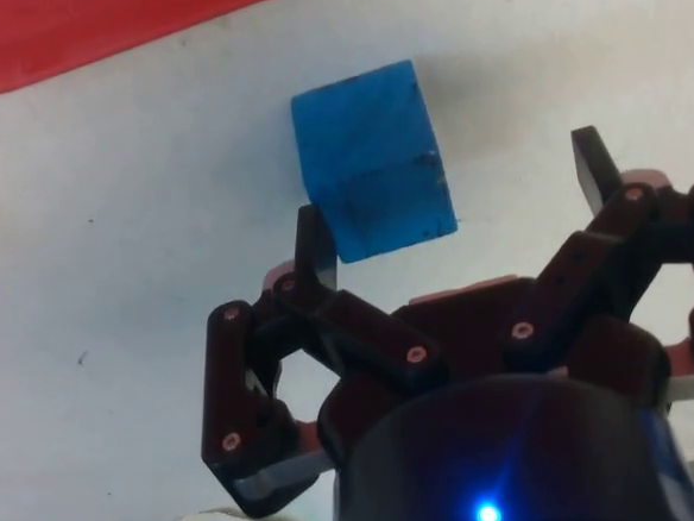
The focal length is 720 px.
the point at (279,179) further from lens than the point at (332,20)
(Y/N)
Y
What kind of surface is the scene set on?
It is a plain, whitish surface with a few small dark specks.
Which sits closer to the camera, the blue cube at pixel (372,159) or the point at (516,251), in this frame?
the blue cube at pixel (372,159)
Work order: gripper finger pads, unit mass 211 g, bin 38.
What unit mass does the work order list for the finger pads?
211 g
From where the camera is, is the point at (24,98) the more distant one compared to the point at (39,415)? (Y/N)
N
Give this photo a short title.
Gripper reaching for a block
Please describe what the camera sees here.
A black robotic gripper with two open fingers reaches in from the bottom of the view, with a bright blue light glowing on its body. A worn blue block sits on a white surface near the left finger. Part of something red shows in the top left corner.
